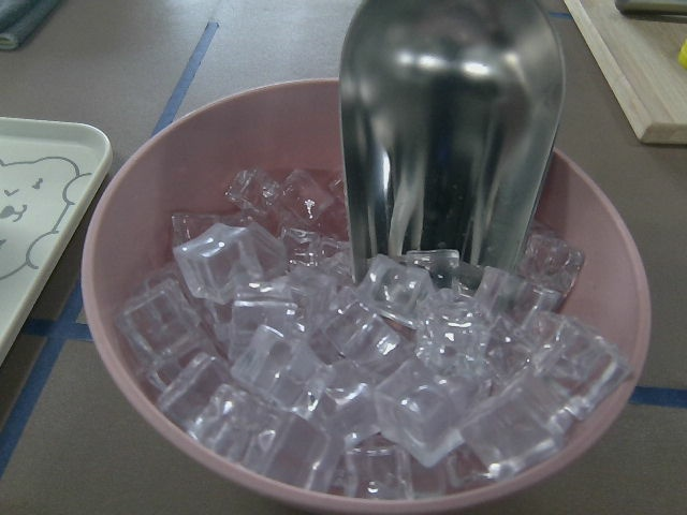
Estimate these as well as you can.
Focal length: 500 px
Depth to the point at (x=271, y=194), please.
~26.3 centimeters
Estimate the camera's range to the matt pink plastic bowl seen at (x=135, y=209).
~21.9 centimeters
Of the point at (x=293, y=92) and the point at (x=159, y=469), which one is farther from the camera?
the point at (x=293, y=92)
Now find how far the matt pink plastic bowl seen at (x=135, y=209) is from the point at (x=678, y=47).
~46.7 centimeters
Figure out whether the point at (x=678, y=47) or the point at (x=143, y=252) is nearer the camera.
the point at (x=143, y=252)
